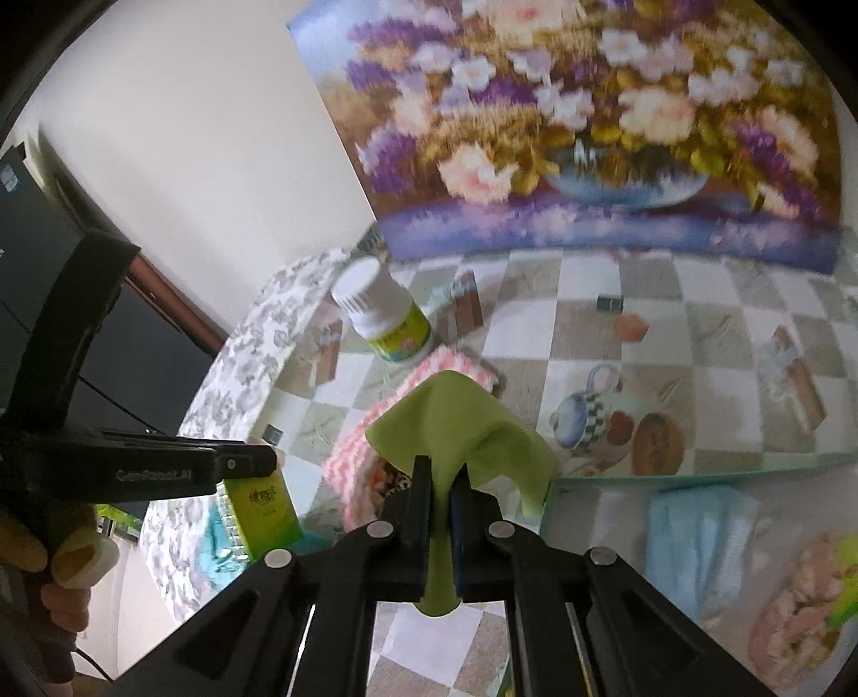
The longest visible dimension of the white pill bottle is 10.5 cm.
For the white pill bottle, the width is 5.7 cm.
The flower painting has a depth from the camera of 20.6 cm.
The z-distance from the camera to the light blue cloth seen at x=695, y=521 is 12.5 cm.
